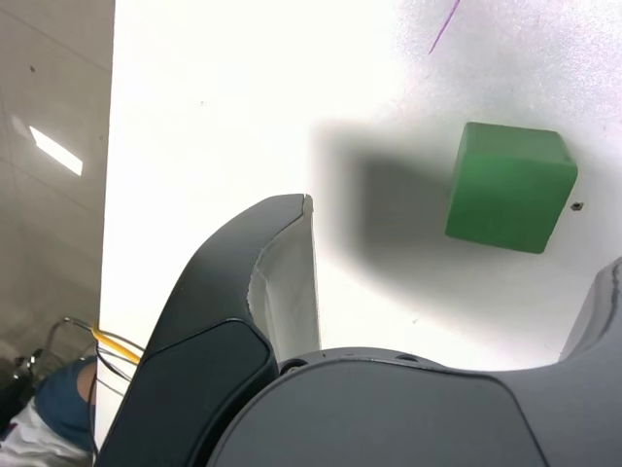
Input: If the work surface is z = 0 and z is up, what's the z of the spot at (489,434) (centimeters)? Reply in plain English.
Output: The spot at (489,434) is 15.6 cm above the work surface.
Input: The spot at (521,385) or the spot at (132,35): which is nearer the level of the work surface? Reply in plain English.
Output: The one that's lower is the spot at (132,35).
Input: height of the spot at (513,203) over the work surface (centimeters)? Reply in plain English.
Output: The spot at (513,203) is 4.0 cm above the work surface.
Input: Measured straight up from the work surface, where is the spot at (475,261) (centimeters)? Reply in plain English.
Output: Relative to the work surface, the height of the spot at (475,261) is 0.0 cm.
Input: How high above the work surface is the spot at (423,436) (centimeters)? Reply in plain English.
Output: Measured up from the work surface, the spot at (423,436) is at 15.9 cm.
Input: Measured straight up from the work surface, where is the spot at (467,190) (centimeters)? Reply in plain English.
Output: Relative to the work surface, the height of the spot at (467,190) is 4.0 cm.
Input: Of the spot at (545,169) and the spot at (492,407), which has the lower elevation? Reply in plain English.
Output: Of the spot at (545,169) and the spot at (492,407), the spot at (545,169) is lower.
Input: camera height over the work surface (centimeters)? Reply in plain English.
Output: The lens's height over the work surface is 18.8 cm.
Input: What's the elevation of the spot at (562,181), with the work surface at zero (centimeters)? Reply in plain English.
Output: Measured up from the work surface, the spot at (562,181) is at 4.0 cm.
